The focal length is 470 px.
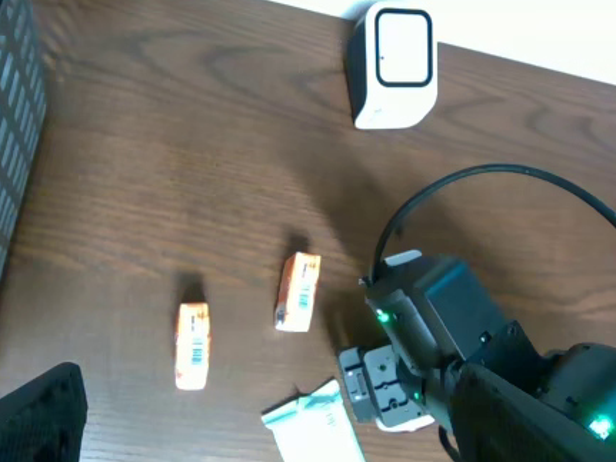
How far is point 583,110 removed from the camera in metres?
0.700

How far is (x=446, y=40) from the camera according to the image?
64.3 centimetres

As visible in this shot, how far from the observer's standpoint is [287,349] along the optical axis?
0.487 m

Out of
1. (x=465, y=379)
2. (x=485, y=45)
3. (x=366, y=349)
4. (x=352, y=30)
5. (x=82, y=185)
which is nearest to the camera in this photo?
(x=465, y=379)

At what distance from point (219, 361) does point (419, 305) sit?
0.256m

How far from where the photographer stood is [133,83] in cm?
48.9

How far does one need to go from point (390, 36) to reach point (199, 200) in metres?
0.274

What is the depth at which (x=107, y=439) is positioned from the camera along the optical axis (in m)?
0.413

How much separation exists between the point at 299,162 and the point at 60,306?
0.962 ft

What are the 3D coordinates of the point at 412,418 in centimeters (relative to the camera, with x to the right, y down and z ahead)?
(8.5, 15.4, 39.3)

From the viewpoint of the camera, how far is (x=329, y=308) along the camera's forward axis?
511 millimetres

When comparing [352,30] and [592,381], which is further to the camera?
[352,30]

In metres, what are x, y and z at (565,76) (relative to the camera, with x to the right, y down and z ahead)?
(0.371, -0.224, 0.703)

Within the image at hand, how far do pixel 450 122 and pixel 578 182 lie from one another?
0.669 ft

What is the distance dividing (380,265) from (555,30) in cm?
43.5

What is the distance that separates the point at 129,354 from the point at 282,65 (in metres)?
0.368

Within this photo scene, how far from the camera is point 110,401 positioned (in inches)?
16.56

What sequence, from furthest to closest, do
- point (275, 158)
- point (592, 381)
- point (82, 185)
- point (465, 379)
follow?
point (275, 158) → point (82, 185) → point (592, 381) → point (465, 379)

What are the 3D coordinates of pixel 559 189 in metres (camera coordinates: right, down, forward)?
(0.336, -0.056, 0.654)

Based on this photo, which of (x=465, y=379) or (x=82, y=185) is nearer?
(x=465, y=379)

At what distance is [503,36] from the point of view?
2.070 feet

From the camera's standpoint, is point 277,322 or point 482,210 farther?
point 482,210

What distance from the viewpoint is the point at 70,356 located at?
41.6 centimetres
